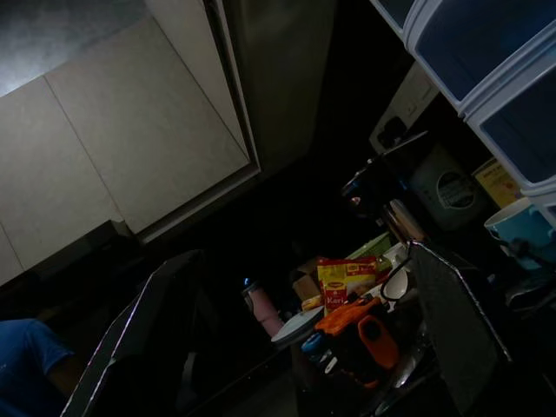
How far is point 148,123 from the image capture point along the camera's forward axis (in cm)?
101.0

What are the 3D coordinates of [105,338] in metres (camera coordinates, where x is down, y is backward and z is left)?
(0.028, -0.073, 0.036)

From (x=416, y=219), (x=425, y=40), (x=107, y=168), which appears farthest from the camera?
(x=107, y=168)

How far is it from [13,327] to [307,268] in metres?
0.812

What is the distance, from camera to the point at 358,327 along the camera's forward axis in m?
0.427

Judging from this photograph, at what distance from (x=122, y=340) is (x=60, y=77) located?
1.212m

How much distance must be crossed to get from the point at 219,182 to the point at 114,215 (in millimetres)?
300

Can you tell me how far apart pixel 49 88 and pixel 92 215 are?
0.409m

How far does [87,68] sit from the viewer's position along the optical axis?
104.0 centimetres

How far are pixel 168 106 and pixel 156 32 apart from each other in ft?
0.785

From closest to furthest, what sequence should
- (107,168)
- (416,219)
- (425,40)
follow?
(425,40)
(416,219)
(107,168)

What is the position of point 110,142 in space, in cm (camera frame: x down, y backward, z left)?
(-17.8, -100.3, 47.6)

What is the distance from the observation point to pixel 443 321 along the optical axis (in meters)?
0.088

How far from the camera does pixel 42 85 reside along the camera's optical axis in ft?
3.391

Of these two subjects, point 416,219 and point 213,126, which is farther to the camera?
point 213,126

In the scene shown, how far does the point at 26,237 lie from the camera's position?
955 mm

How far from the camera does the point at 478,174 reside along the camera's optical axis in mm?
598

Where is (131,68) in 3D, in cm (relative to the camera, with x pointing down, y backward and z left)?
(-40.2, -103.8, 43.2)

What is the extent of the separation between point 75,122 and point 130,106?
0.165m

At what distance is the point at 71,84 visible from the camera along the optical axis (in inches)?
40.68

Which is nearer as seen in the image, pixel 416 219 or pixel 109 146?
pixel 416 219

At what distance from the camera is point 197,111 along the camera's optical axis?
101.6 centimetres
